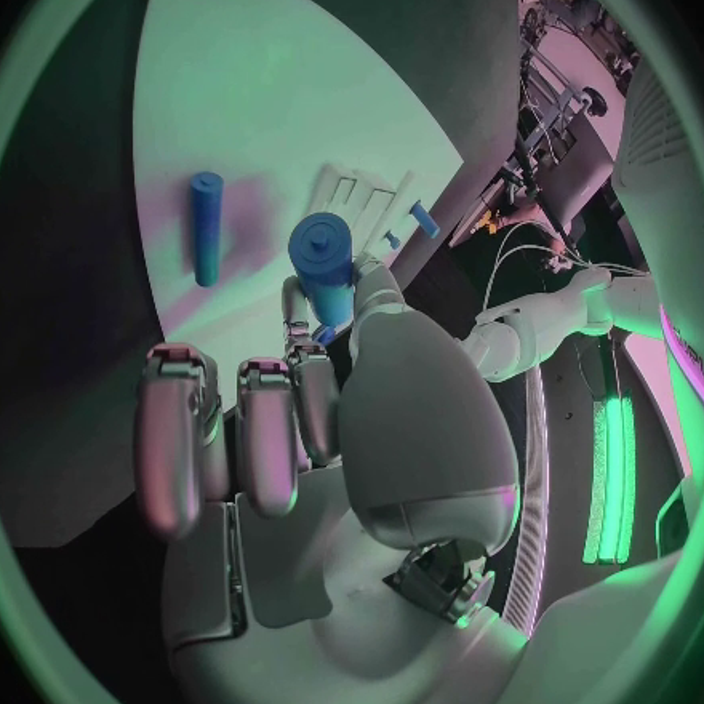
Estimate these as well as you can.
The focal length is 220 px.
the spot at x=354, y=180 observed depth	127 mm.
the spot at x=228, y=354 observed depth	199 mm.
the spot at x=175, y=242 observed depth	78 mm.
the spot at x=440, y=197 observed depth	319 mm.
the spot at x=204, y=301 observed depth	123 mm.
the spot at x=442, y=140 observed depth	177 mm.
